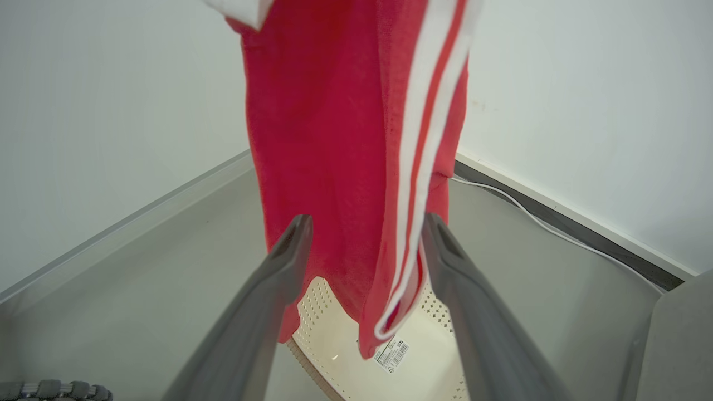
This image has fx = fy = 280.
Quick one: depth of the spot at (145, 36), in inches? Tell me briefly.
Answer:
The spot at (145, 36) sits 15.2 inches from the camera.
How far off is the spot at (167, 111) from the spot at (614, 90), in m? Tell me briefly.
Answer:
Taking depth into account, the spot at (614, 90) and the spot at (167, 111) are 0.703 metres apart.
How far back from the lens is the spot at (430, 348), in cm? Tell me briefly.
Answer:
The spot at (430, 348) sits 40.8 centimetres from the camera.
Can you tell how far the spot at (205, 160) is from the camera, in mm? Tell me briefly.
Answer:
The camera sees the spot at (205, 160) at a depth of 531 millimetres.
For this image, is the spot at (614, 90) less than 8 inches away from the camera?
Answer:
no
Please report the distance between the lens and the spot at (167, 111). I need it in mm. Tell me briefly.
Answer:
The spot at (167, 111) appears at a camera distance of 448 millimetres.
